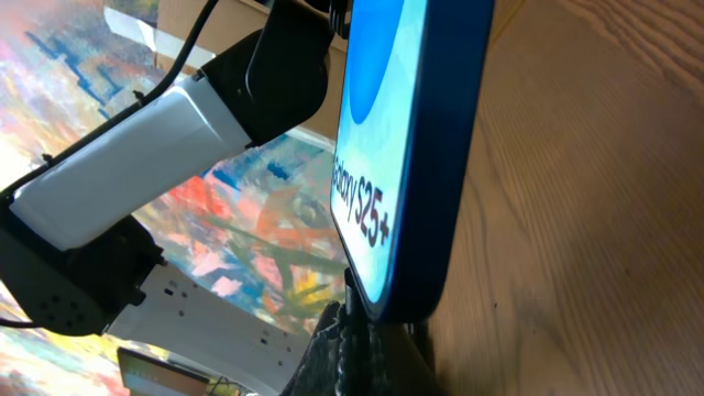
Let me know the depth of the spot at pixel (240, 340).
The camera is separated from the spot at pixel (240, 340) by 34.1 centimeters.

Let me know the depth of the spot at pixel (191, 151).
The camera is separated from the spot at pixel (191, 151) by 22.8 centimeters.

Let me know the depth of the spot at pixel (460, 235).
The camera is separated from the spot at pixel (460, 235) by 52.1 centimeters.

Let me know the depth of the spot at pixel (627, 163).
The camera is separated from the spot at pixel (627, 163) by 31.1 centimeters.

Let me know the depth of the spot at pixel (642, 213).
The camera is separated from the spot at pixel (642, 213) by 28.2 centimeters.

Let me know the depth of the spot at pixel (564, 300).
The camera is separated from the spot at pixel (564, 300) by 31.7 centimeters.

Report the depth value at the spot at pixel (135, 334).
The camera depth at the spot at pixel (135, 334) is 30.2 centimeters.

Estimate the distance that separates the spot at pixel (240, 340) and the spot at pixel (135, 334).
distance from the spot at pixel (240, 340) to the spot at pixel (135, 334) is roughly 8.9 centimeters

